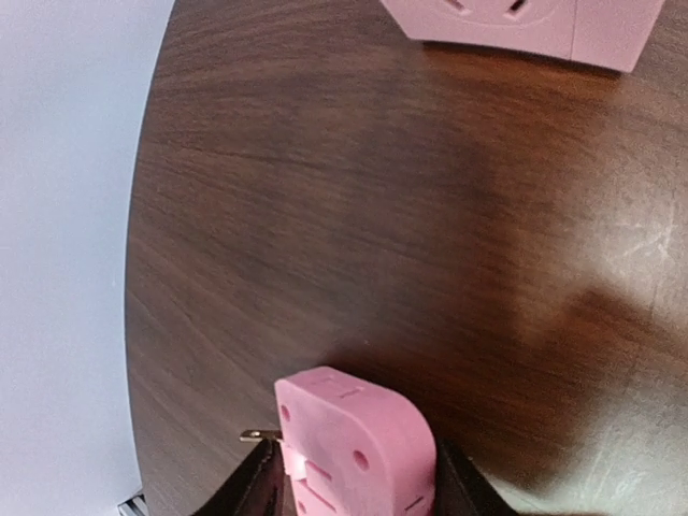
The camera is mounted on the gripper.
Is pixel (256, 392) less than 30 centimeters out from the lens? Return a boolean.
true
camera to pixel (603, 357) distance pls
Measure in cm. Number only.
7.5
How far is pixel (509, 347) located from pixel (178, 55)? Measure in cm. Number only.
18.5
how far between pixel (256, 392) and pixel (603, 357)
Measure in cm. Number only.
12.2
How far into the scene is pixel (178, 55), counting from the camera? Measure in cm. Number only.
14.1
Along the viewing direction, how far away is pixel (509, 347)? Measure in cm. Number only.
8.8
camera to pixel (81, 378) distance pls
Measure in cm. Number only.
22.0
